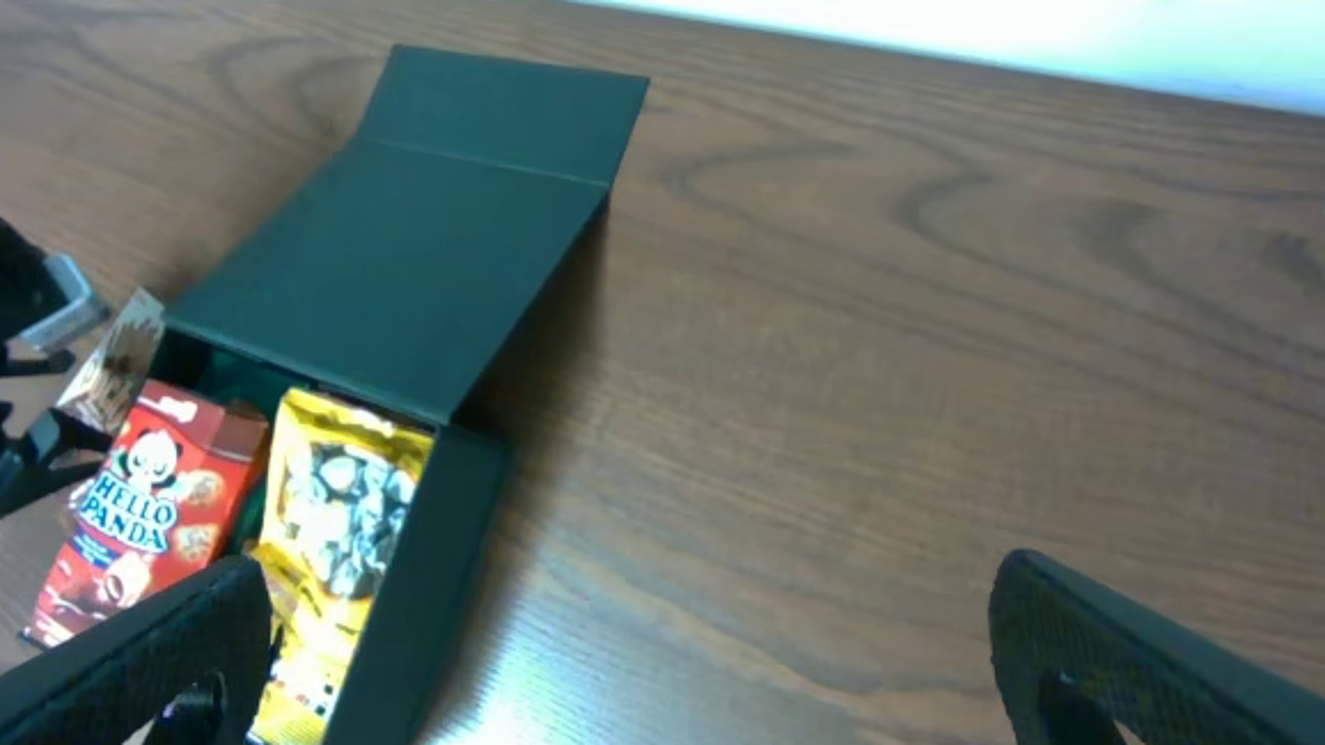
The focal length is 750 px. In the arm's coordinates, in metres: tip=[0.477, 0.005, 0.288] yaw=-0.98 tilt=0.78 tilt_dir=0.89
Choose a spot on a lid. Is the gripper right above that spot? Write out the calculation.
Lid: pixel (374, 294)
Where the gripper would land: (784, 588)
Offset right in the picture ≈ -0.210 m
Offset up in the picture ≈ 0.153 m
Picture right, in the arm's axes = (cos(yaw), sin(yaw)) = (cos(-0.98), sin(-0.98)) = (0.557, -0.830)
Picture up, in the arm's axes = (-sin(yaw), cos(yaw)) = (0.830, 0.557)
Move = offset right * picture right + offset up * picture up = -0.210 * (0.557, -0.830) + 0.153 * (0.830, 0.557) = (0.010, 0.260) m
New position = tip + move = (0.477, 0.005) + (0.010, 0.260) = (0.487, 0.265) m
Length of the move = sqrt(0.010^2 + 0.260^2) = 0.260 m
Lined up (within 0.02 m)? 0.260 >= 0.02, so no
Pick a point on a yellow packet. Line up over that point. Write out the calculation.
Yellow packet: pixel (347, 459)
Where the gripper would land: (784, 588)
Offset right in the picture ≈ -0.213 m
Offset up in the picture ≈ 0.061 m
Picture right, in the arm's axes = (cos(yaw), sin(yaw)) = (cos(-0.98), sin(-0.98)) = (0.557, -0.830)
Picture up, in the arm's axes = (-sin(yaw), cos(yaw)) = (0.830, 0.557)
Move = offset right * picture right + offset up * picture up = -0.213 * (0.557, -0.830) + 0.061 * (0.830, 0.557) = (-0.068, 0.211) m
New position = tip + move = (0.477, 0.005) + (-0.068, 0.211) = (0.409, 0.216) m
Length of the move = sqrt((-0.068)^2 + 0.211^2) = 0.222 m
Already lined up (within 0.02 m)? 0.222 >= 0.02, so no
